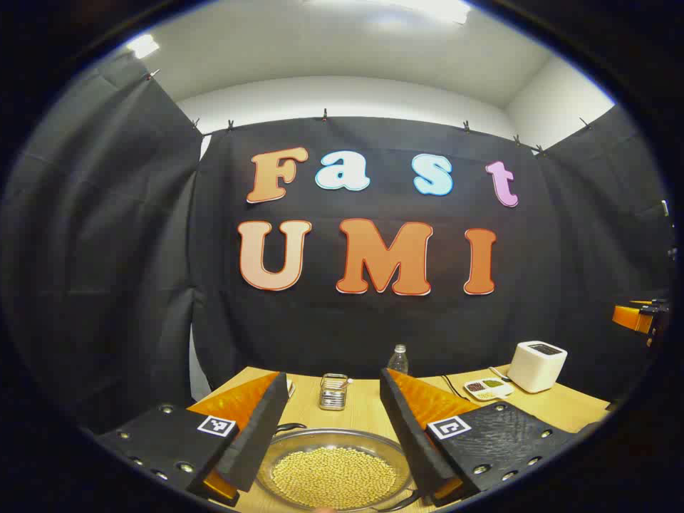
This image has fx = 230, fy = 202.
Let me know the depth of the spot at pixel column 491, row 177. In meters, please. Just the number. 0.93
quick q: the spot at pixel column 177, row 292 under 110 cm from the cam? yes
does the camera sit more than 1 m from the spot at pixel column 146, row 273 no
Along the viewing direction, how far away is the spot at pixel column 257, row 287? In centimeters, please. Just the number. 91
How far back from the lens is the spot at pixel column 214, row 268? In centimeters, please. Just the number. 93
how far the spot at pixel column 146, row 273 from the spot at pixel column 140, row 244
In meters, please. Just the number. 0.13
